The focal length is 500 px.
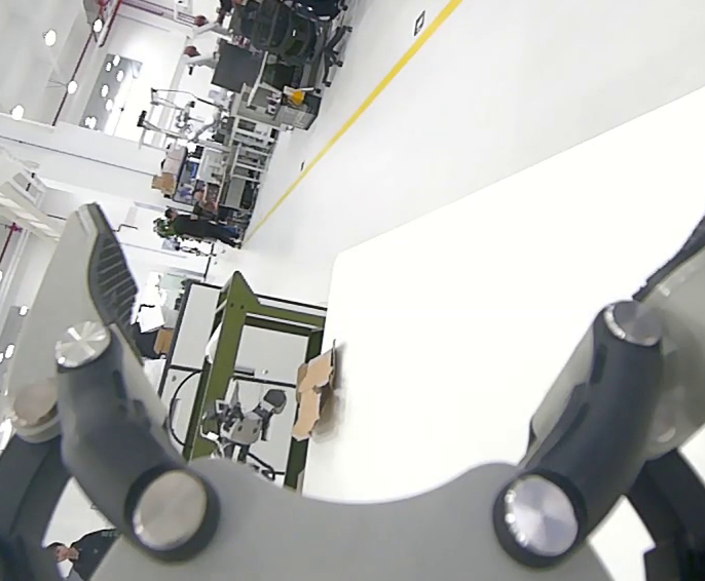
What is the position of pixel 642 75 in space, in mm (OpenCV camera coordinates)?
(681, -487, 1008)

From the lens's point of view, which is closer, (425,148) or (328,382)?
(328,382)

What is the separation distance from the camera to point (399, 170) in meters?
2.164

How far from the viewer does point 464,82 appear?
1742 millimetres

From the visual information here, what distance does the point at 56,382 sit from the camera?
8.8 centimetres

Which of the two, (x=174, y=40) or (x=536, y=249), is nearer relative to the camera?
(x=536, y=249)

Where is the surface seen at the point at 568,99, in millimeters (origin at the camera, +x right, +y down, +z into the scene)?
(596, -513, 1224)

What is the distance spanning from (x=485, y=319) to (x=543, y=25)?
1279mm

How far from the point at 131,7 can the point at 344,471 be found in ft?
23.537

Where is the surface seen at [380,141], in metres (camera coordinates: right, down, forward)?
(0.145, -0.757, 2.427)

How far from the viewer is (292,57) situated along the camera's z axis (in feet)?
10.806

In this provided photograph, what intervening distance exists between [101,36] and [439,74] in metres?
6.055

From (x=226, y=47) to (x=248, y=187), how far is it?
169.9 centimetres

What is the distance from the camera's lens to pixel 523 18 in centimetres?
143.8

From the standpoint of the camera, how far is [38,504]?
0.084 m

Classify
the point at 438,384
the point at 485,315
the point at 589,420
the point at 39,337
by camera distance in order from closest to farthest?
the point at 589,420 < the point at 39,337 < the point at 485,315 < the point at 438,384

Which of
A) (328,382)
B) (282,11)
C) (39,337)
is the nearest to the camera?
(39,337)

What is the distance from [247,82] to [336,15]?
2.851 feet

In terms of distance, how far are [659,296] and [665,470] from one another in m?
0.030

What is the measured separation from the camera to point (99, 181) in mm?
5031

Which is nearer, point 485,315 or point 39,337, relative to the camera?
point 39,337

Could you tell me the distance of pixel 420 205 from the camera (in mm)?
1941

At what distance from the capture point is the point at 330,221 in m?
2.944
